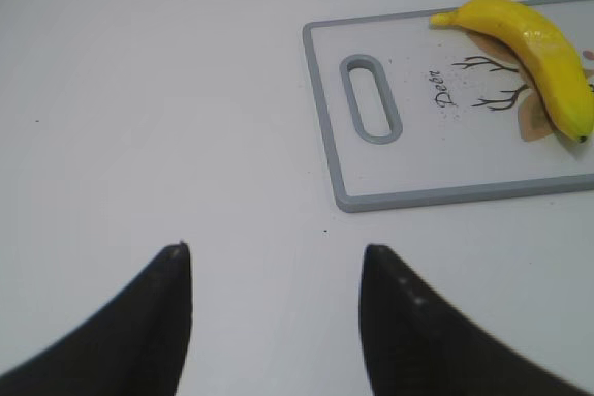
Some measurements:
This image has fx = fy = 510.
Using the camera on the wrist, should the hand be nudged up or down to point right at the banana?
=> up
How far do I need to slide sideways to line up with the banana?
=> right: 223 millimetres
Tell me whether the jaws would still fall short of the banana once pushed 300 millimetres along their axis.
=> yes
